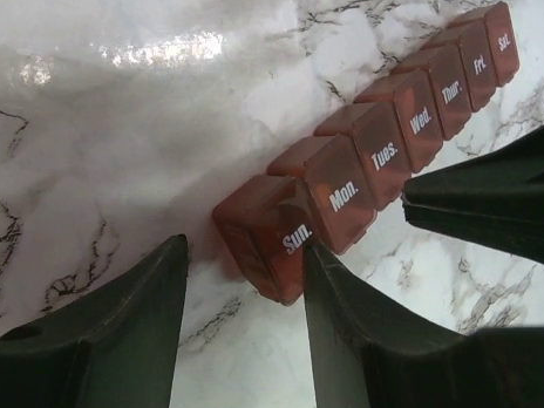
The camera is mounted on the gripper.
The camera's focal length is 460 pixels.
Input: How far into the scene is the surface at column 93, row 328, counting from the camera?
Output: Approximately 78 millimeters.
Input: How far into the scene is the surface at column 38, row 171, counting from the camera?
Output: Approximately 123 millimeters.
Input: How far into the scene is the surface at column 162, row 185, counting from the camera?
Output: Approximately 148 millimeters.
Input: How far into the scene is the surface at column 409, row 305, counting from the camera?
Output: Approximately 249 millimeters.
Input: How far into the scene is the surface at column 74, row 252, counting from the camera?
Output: Approximately 132 millimeters.
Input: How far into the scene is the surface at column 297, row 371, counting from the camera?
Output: Approximately 197 millimeters.
